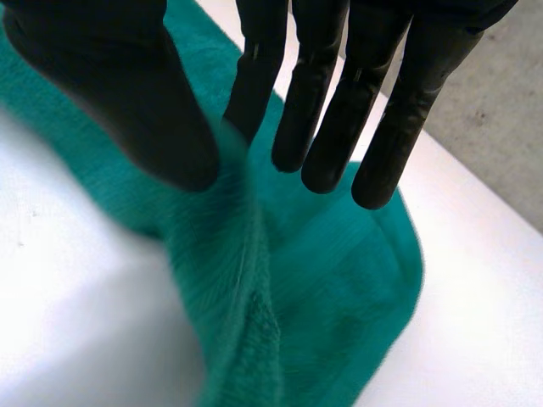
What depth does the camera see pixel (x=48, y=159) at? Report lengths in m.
0.21 m.

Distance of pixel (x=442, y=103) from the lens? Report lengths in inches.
23 in.

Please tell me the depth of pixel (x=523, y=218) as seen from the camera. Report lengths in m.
0.55 m.

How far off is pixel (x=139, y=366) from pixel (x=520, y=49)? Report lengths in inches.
25 in.

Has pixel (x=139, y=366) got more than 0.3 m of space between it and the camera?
No.

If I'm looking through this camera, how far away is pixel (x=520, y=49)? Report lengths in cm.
49 cm.

